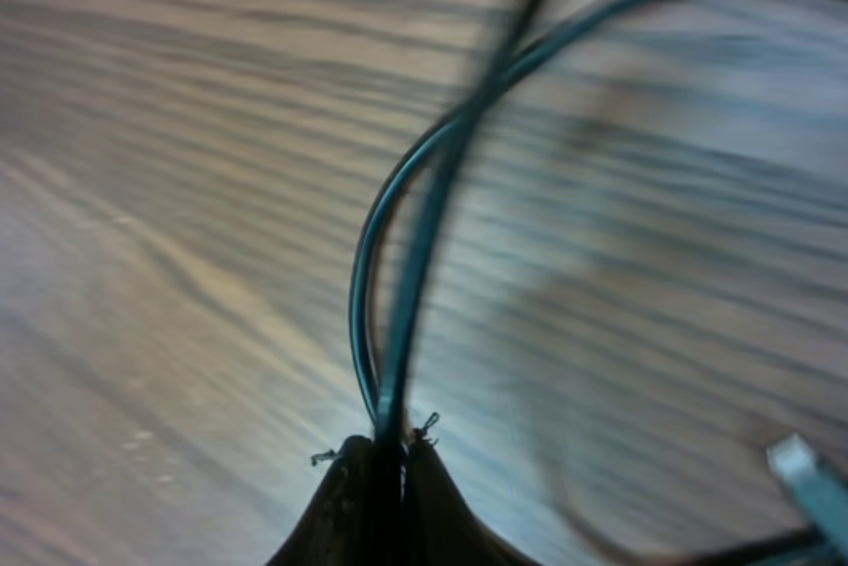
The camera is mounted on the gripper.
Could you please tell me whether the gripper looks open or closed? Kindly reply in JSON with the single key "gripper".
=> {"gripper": "closed"}
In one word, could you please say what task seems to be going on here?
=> Cabling
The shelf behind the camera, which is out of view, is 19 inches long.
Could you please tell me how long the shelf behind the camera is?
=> 19 inches long
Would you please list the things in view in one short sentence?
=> I can see dark cables, the dark tips of a gripper, and a blurry pale-tipped object on a wood-grain surface.
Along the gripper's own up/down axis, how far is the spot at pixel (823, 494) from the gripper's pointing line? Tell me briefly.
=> A correction of 2.8 cm down.
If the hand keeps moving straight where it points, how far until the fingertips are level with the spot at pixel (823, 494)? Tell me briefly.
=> 2.0 cm from the fingertips.
